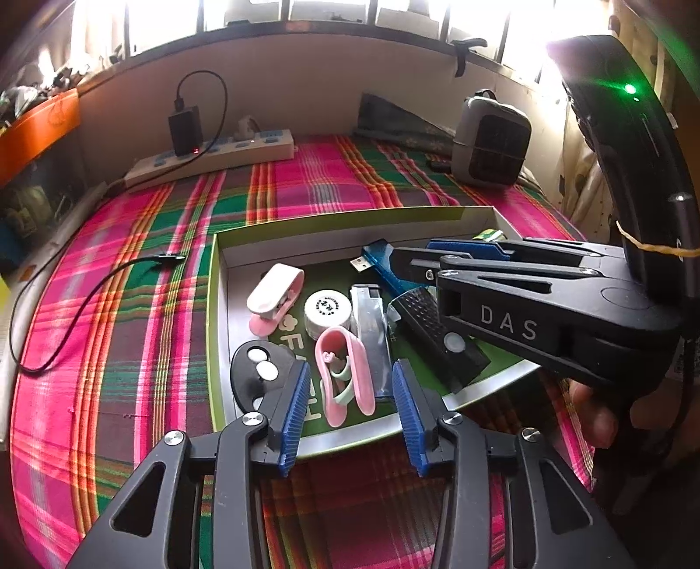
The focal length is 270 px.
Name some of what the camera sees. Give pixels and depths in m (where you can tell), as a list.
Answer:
- black key fob [257, 372]: 0.119 m
- pink clip [345, 372]: 0.129 m
- pink-white clip [276, 291]: 0.149 m
- clear lighter [372, 333]
- green-rimmed box [350, 218]: 0.189 m
- white round cap [326, 313]: 0.148 m

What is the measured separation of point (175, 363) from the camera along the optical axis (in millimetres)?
138

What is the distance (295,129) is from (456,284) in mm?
431

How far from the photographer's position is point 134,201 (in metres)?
0.253

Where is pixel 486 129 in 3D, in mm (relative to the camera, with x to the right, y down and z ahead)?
(173, -212, 260)

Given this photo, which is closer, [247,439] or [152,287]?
[247,439]

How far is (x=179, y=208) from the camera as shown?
0.792 ft

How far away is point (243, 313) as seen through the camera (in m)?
0.165

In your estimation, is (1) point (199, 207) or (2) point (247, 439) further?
(1) point (199, 207)

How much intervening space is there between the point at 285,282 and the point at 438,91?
0.466 meters

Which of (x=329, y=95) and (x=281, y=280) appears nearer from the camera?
(x=281, y=280)

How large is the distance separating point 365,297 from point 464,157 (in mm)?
265

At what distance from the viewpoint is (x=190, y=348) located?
0.481 ft

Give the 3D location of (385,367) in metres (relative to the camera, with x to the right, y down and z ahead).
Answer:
(0.019, 0.037, 0.140)

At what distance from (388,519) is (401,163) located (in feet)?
1.291

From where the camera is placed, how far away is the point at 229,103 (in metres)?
0.316

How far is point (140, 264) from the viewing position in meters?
0.185

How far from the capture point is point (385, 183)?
286mm
